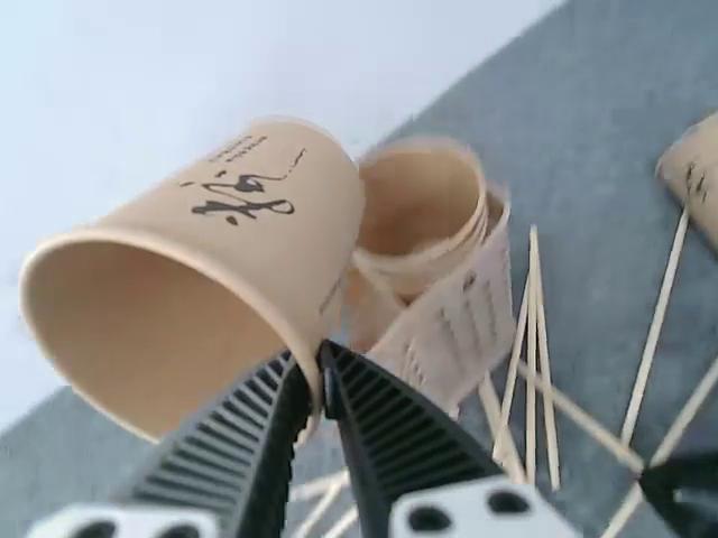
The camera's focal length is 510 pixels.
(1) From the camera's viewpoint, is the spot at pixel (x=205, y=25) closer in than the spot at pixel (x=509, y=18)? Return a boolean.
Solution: True
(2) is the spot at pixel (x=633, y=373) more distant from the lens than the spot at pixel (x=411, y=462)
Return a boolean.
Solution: True
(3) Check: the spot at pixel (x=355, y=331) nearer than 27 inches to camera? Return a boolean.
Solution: True
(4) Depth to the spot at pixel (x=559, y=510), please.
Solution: I'd estimate 12.7 inches.
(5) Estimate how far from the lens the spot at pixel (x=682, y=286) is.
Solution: The camera is 14.2 inches from the spot at pixel (x=682, y=286).
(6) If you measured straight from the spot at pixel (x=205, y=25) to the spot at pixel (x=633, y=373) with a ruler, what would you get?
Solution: Roughly 15.7 inches.
